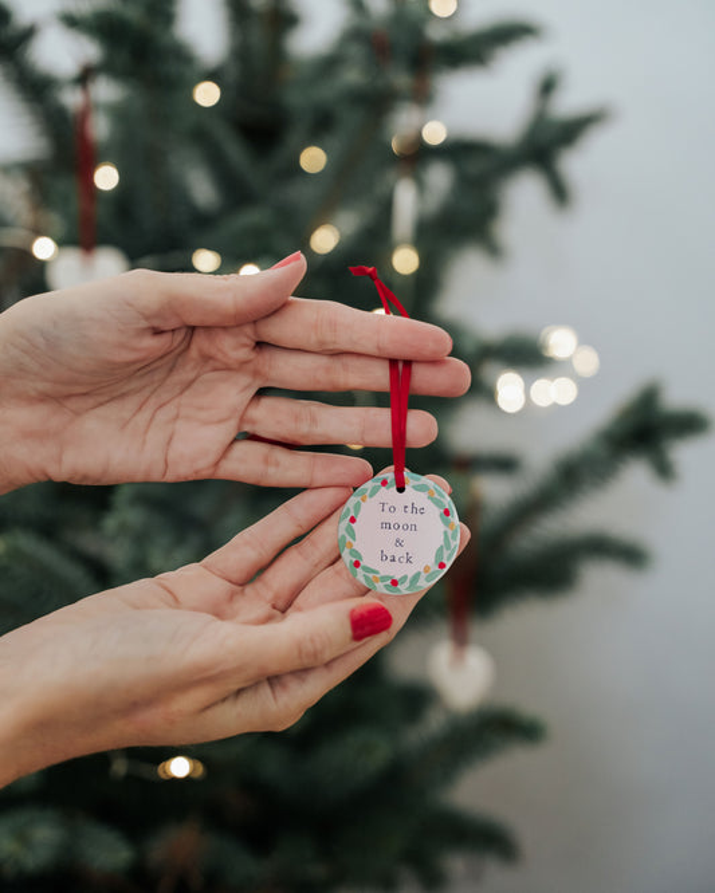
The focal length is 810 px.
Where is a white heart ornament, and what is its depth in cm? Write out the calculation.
Pixel: (83, 266)
Edge pixels: (44, 272), (126, 258)
Size in the image = sqrt((126 - 44)^2 + (272 - 258)^2) = 83 px
True size: about 3.9 cm
Depth = focal length * true size / size in the image = 810 * 3.9 / 83 = 38.1 cm
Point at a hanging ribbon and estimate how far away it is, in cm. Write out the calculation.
Pixel: (396, 380)
Edge pixels: (372, 267), (404, 487)
Size in the image = sqrt((404 - 372)^2 + (487 - 267)^2) = 222 px
True size: about 8.7 cm
Depth = focal length * true size / size in the image = 810 * 8.7 / 222 = 31.7 cm
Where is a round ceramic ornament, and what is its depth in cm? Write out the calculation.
Pixel: (399, 534)
Edge pixels: (348, 567), (450, 499)
Size in the image = sqrt((450 - 348)^2 + (567 - 499)^2) = 123 px
True size: about 4.7 cm
Depth = focal length * true size / size in the image = 810 * 4.7 / 123 = 31.0 cm
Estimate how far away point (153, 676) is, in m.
0.280
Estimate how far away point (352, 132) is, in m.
0.413
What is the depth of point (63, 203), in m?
0.423
